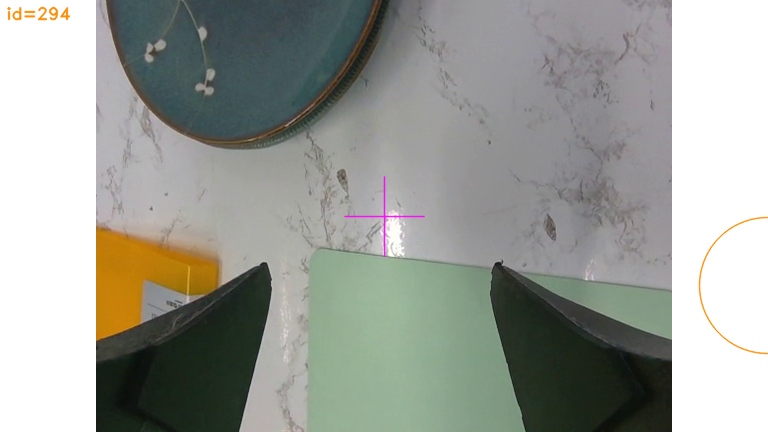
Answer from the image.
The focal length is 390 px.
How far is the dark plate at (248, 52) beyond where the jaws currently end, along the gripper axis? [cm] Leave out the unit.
16.6
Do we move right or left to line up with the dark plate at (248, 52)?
left
